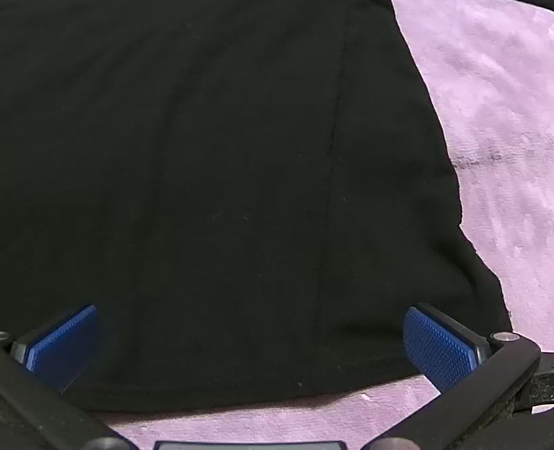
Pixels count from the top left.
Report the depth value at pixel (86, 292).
approx. 266 mm
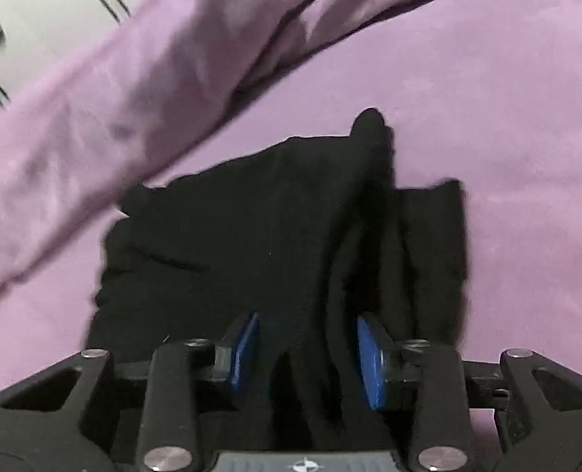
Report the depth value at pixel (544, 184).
approx. 179 mm
